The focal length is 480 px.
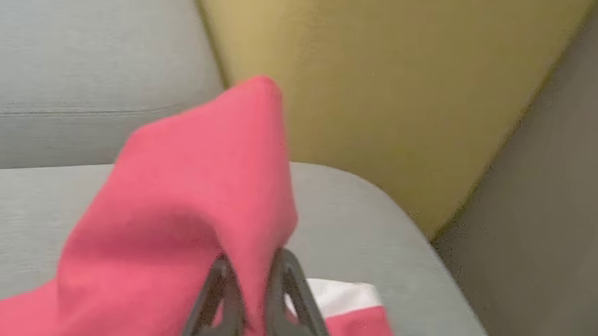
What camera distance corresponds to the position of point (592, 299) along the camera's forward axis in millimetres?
570

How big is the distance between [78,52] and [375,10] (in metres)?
0.294

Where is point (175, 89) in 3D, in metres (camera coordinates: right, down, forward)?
(-0.130, -0.082, 0.508)

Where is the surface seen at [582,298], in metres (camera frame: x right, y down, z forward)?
(0.321, 0.149, 0.562)

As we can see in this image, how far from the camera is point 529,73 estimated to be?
524 mm

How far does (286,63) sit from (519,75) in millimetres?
236

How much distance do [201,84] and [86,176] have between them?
20.5 centimetres

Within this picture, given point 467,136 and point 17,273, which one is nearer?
point 17,273

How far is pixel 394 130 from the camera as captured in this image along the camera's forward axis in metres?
0.526

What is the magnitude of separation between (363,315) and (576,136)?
1.270ft

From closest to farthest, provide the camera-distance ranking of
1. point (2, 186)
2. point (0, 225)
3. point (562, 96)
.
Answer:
point (0, 225) < point (2, 186) < point (562, 96)

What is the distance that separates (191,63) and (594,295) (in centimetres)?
52.5

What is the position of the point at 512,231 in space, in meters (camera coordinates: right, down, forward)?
(0.265, 0.080, 0.626)

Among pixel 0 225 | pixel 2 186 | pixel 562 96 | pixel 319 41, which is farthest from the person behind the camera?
pixel 562 96

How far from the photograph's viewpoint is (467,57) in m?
0.485

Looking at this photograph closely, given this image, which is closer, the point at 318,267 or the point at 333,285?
the point at 333,285

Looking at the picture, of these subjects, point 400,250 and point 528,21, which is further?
point 528,21

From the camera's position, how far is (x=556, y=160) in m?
0.557

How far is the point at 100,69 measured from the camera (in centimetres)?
48.2

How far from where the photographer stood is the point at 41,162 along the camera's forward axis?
1.462 ft

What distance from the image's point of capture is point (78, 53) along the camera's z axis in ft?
1.606

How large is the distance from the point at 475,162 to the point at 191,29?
1.237 feet

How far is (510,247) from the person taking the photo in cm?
63.7
